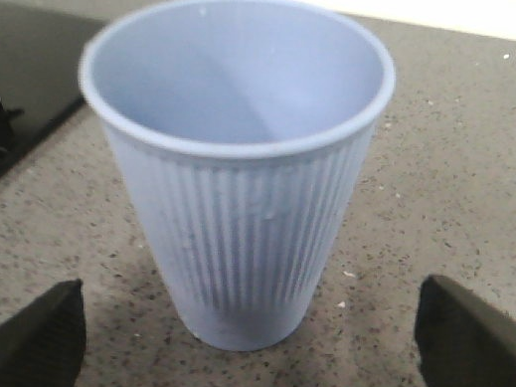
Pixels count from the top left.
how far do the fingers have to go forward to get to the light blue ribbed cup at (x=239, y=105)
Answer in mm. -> 77
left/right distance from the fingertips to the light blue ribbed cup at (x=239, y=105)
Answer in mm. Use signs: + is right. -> -6
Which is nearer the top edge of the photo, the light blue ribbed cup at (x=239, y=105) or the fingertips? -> the light blue ribbed cup at (x=239, y=105)
